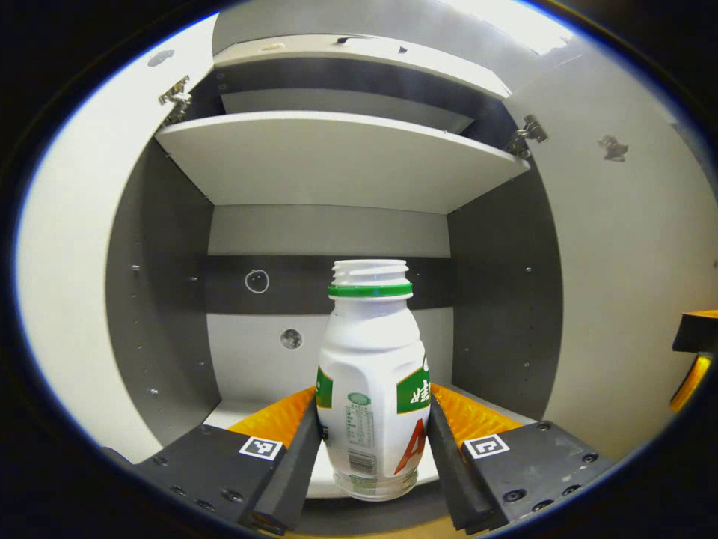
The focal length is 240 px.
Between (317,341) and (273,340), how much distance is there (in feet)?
0.268

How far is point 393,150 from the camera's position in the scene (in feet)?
0.903

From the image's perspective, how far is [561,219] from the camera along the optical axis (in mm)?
219

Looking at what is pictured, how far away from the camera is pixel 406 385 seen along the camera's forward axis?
90mm

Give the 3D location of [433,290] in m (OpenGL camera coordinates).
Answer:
(0.153, -0.048, -0.474)

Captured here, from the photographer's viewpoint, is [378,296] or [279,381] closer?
[378,296]

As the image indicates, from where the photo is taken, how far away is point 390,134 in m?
0.241

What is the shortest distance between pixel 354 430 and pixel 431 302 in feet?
1.352

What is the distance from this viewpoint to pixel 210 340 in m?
0.371

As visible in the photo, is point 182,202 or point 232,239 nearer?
point 182,202

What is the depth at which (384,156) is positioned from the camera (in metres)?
0.289

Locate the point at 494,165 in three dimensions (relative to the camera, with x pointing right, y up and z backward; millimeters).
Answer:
(201, 179, -287)

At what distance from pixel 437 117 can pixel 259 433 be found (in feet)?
1.799

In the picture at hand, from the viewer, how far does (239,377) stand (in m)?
0.374

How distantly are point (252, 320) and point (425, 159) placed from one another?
41.1 centimetres

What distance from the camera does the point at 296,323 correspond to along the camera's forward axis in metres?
0.411

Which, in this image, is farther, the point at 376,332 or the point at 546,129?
the point at 546,129

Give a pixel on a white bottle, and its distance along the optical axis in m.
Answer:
(374, 382), 0.085 m
